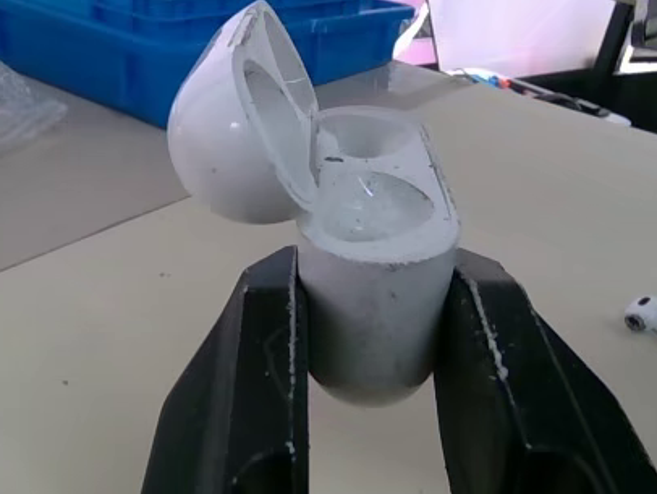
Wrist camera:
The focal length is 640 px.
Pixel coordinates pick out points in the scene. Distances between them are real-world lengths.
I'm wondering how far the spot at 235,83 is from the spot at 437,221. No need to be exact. 3 centimetres.
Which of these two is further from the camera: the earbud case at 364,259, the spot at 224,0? The spot at 224,0.
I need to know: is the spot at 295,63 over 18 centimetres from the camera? No.
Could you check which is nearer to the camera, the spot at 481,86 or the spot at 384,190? The spot at 384,190.
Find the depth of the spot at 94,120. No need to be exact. 41 centimetres.
